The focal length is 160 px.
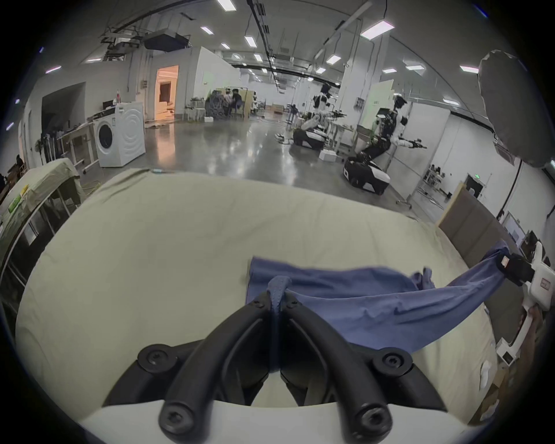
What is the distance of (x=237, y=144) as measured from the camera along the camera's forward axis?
280.7cm

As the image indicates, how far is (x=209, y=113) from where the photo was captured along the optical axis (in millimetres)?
4735

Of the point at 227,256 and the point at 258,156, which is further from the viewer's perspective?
the point at 258,156

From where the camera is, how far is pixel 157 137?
2.730 meters

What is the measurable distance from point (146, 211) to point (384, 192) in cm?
304.6

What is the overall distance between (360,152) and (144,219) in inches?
101.09

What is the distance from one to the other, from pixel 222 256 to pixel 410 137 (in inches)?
134.18

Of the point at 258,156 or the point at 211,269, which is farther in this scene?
the point at 258,156

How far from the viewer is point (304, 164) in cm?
250.6

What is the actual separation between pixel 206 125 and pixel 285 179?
12.750 feet

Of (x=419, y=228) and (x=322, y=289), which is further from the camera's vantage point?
(x=419, y=228)

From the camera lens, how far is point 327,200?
0.659 metres

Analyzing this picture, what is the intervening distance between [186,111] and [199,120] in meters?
0.885

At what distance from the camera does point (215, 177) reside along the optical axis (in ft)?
2.044

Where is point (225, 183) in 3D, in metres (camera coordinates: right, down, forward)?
(-0.197, -0.149, 0.595)

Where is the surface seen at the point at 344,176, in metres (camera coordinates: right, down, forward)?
(1.085, -0.753, 2.457)

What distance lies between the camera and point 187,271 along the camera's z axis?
295mm

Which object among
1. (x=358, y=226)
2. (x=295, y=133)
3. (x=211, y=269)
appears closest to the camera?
(x=211, y=269)

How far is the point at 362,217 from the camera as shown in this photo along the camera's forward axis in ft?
2.022

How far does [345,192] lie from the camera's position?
6.581ft

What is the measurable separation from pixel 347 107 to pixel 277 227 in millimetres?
5931

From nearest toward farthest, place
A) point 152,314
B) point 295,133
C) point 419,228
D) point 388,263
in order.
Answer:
point 152,314
point 388,263
point 419,228
point 295,133

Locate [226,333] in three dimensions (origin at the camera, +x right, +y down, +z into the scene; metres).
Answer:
(-0.024, 0.053, 0.064)
